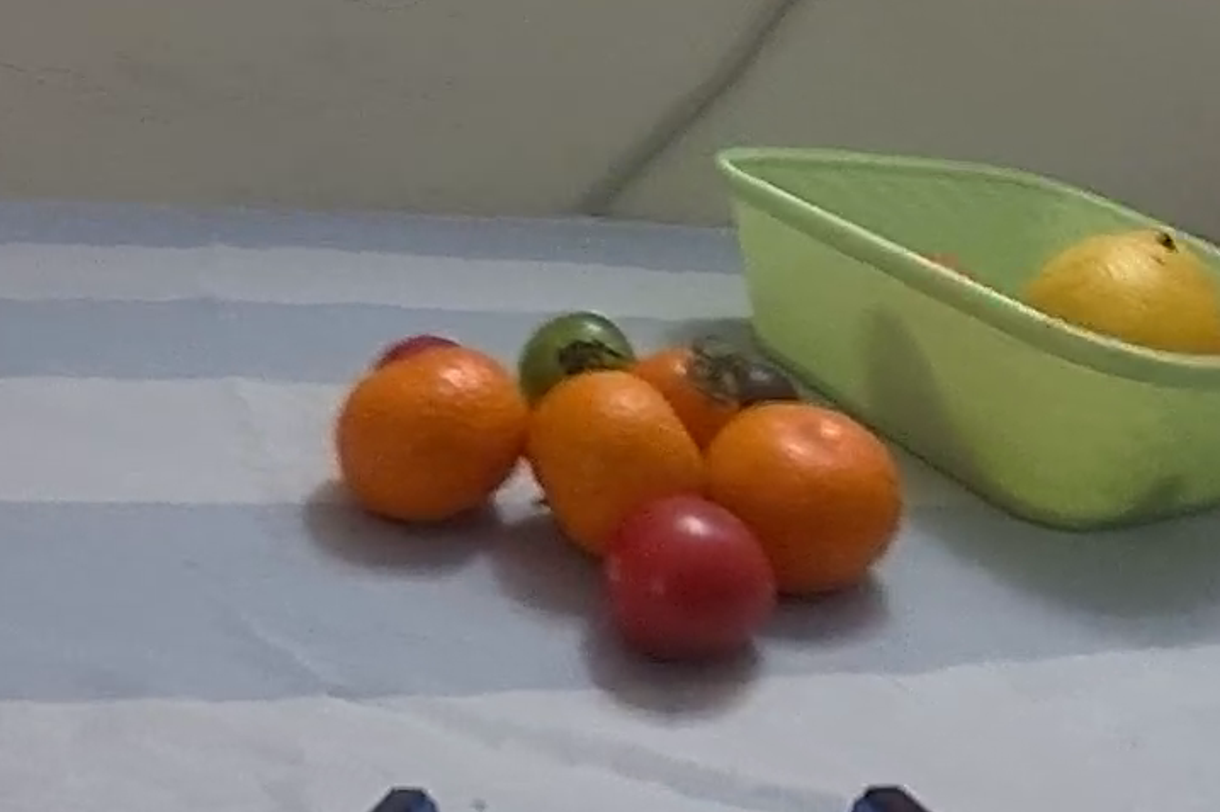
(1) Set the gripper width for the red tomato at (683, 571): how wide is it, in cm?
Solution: 3.0cm.
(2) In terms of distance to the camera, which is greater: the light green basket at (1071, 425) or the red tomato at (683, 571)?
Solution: The light green basket.
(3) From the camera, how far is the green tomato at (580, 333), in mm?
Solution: 290mm.
